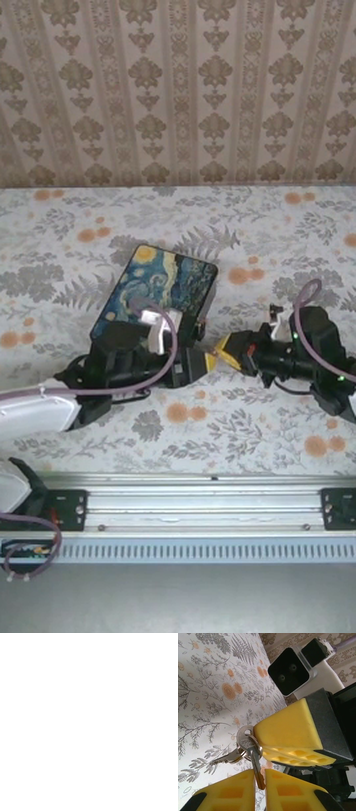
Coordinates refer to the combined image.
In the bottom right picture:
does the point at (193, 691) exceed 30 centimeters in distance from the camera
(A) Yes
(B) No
(B) No
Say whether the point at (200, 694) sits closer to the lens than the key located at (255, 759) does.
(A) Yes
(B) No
(B) No
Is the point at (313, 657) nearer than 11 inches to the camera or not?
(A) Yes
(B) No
(A) Yes
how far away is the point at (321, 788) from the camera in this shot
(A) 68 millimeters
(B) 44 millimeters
(A) 68 millimeters
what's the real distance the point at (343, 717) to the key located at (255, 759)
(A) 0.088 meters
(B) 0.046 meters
(A) 0.088 meters
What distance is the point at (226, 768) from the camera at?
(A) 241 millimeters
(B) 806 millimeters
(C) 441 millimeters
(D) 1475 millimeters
(A) 241 millimeters
